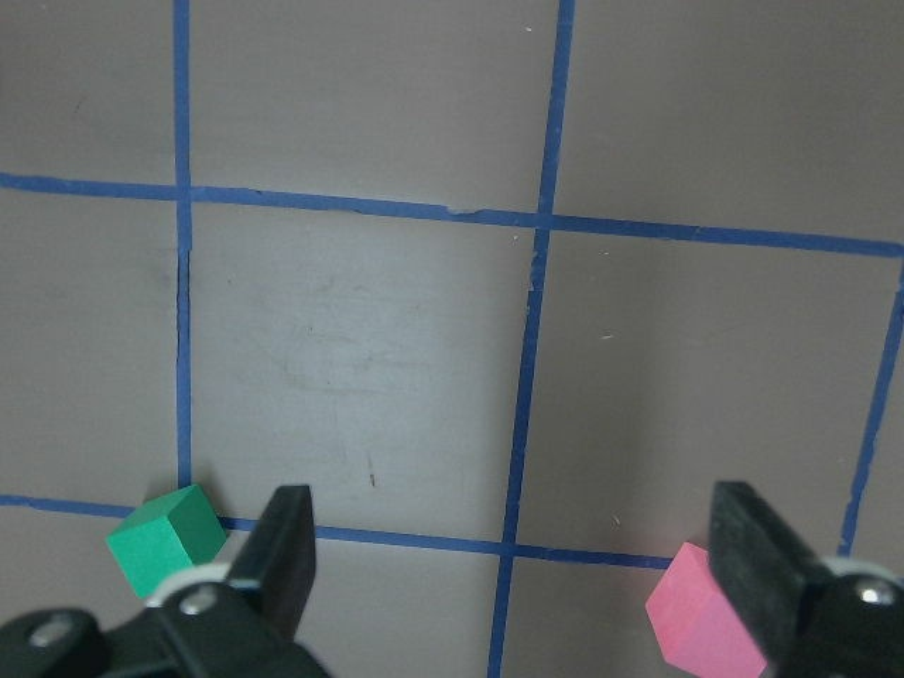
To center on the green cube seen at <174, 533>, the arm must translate left.
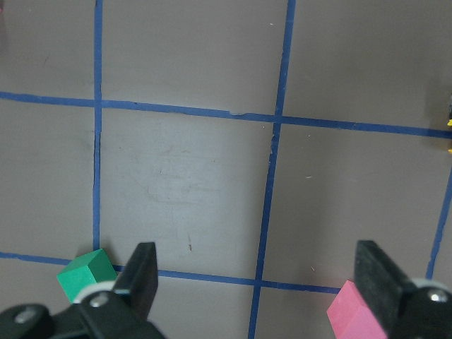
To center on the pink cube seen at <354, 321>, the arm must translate right.
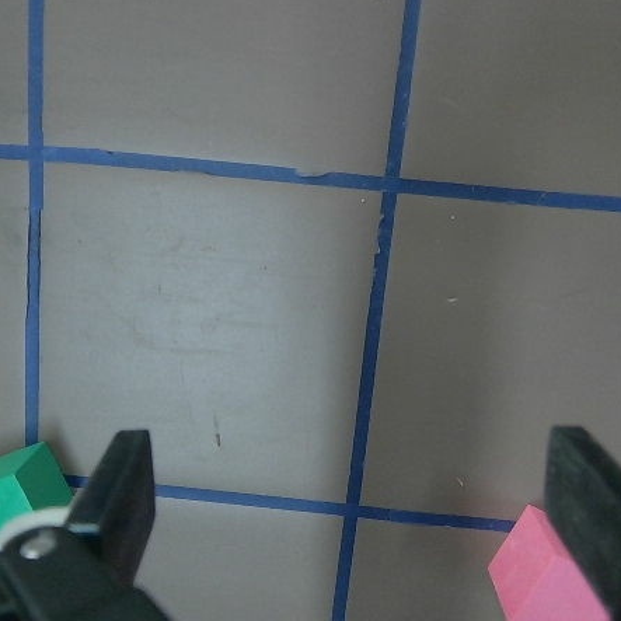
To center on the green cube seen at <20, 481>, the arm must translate left.
